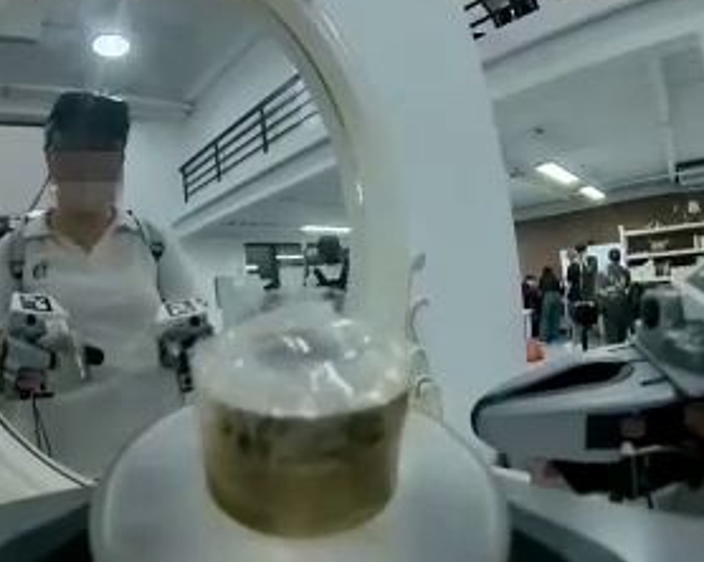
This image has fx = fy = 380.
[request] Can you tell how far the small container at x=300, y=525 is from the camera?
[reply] From the lens, the small container at x=300, y=525 is about 73 mm away.
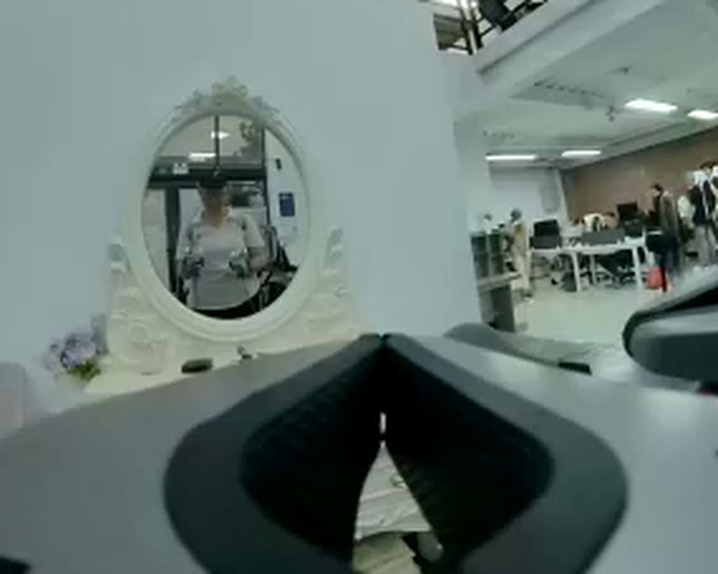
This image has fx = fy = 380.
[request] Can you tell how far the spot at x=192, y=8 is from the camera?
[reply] From the lens, the spot at x=192, y=8 is about 911 mm away.
